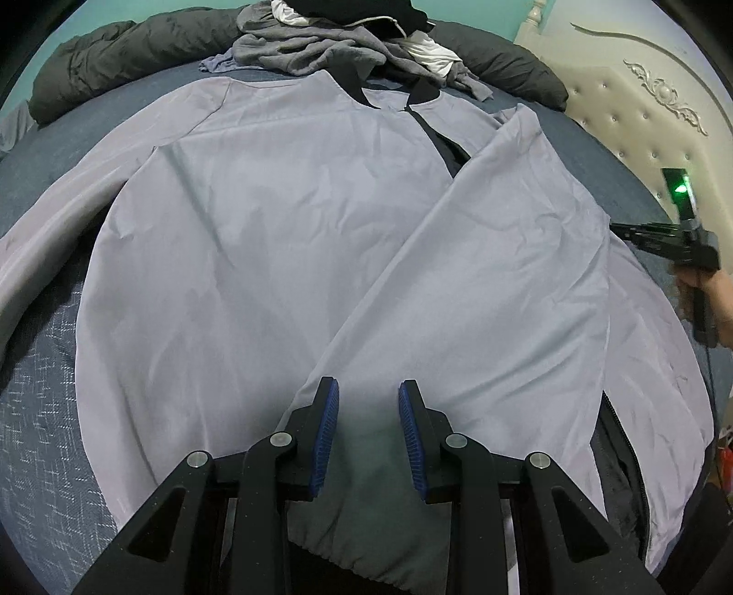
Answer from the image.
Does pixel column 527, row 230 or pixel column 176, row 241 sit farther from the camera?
It's pixel column 527, row 230.
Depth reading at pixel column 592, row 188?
Estimated at 36.3 cm.
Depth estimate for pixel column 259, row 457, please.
Maybe 6.7 cm.
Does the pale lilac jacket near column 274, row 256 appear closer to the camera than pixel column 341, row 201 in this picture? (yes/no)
Yes.
